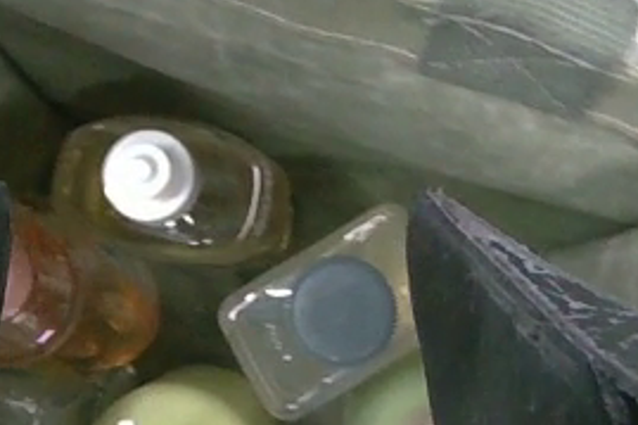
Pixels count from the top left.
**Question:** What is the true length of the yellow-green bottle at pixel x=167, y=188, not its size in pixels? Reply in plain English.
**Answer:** The real-world length of the yellow-green bottle at pixel x=167, y=188 comes to approximately 88 mm.

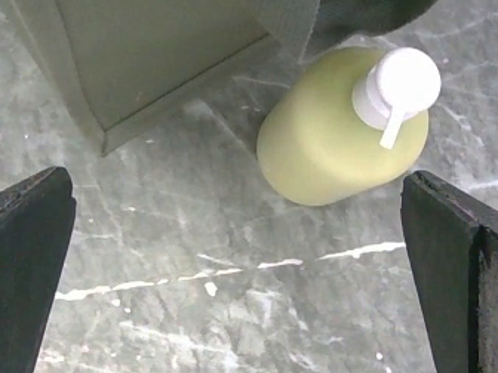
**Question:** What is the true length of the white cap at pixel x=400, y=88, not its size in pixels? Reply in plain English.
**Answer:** The real-world length of the white cap at pixel x=400, y=88 comes to approximately 42 mm.

